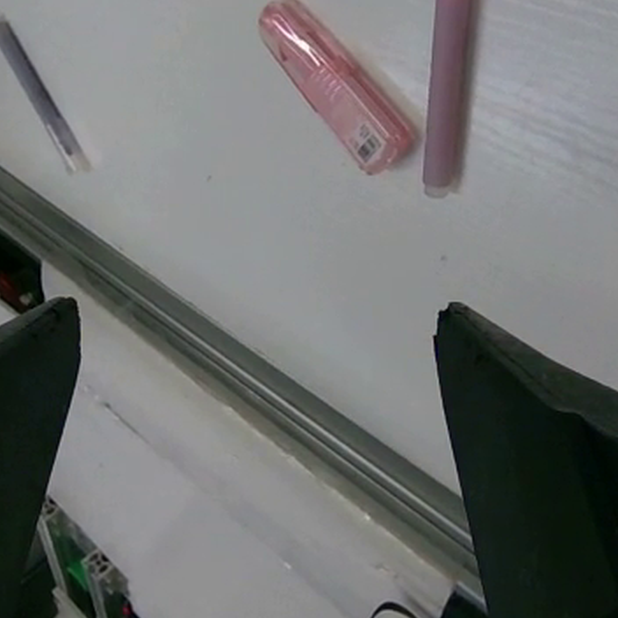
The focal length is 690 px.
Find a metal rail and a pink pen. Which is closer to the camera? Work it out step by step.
Metal rail: pixel (394, 490), depth: about 40.0 cm
Pink pen: pixel (343, 92), depth: about 27.8 cm
Depths: 27.8 < 40.0
Closer to the camera: pink pen
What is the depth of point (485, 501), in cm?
11.3
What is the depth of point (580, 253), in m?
0.25
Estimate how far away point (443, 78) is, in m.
0.25
